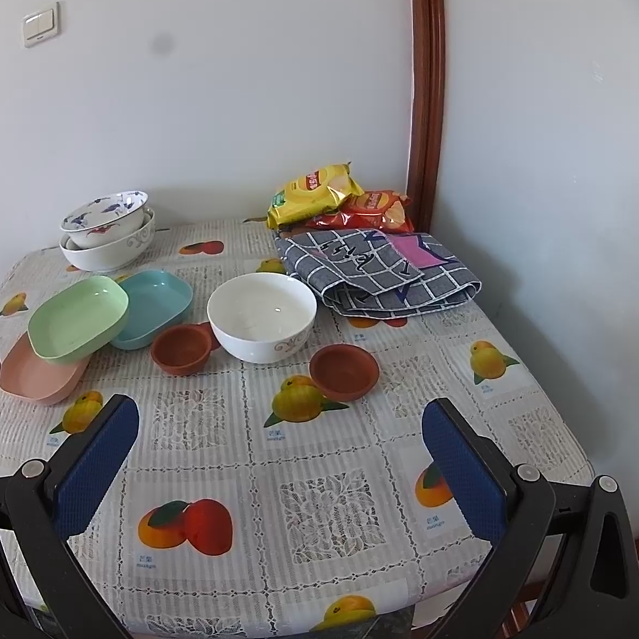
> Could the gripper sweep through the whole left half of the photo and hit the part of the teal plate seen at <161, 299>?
yes
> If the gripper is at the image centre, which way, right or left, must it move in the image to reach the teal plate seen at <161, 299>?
left
